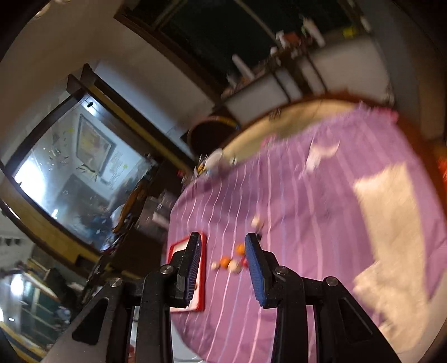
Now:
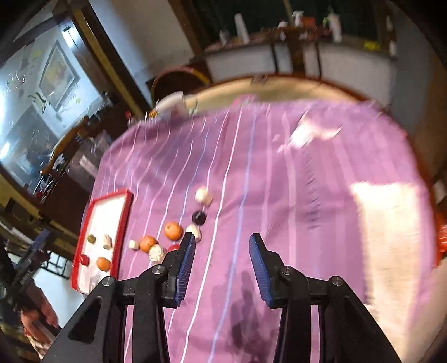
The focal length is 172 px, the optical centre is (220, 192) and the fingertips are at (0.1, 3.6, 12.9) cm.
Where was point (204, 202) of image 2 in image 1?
[258, 226]
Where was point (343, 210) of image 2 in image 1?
[348, 206]
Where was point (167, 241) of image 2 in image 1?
[238, 258]
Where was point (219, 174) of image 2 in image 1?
[264, 205]
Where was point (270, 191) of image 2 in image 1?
[298, 207]
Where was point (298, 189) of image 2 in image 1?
[315, 201]
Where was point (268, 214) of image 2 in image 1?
[299, 223]
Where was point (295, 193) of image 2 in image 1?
[313, 204]
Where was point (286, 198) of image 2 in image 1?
[308, 208]
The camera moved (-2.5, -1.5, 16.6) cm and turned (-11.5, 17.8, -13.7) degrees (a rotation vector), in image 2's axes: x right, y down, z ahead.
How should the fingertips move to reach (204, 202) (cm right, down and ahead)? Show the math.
In image 1: (258, 226)
Lens distortion: too large to triangulate
Depth by eye ≈ 32.0 cm
Right of the camera = (x - centre x) · depth / focal length = (204 - 220) · 32.0 / 172 = -3.0 cm
Down from the camera = (y - centre y) · depth / focal length = (202 - 192) · 32.0 / 172 = 1.9 cm
From the fingertips = (right, down, depth) - fingertips = (-3.0, 1.9, 32.0) - (0.1, 3.6, 12.9) = (-3.1, -1.7, 19.1) cm
Would closing now pinch that exact spot? no
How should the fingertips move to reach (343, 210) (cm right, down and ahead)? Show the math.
In image 1: (348, 206)
Lens distortion: too large to triangulate
Depth by eye ≈ 23.1 cm
Right of the camera ≈ 20.3 cm
Down from the camera ≈ 3.0 cm
From the fingertips = (right, down, depth) - fingertips = (20.3, 3.0, 23.1) - (0.1, 3.6, 12.9) = (20.2, -0.6, 10.2) cm
Would closing now pinch that exact spot? no
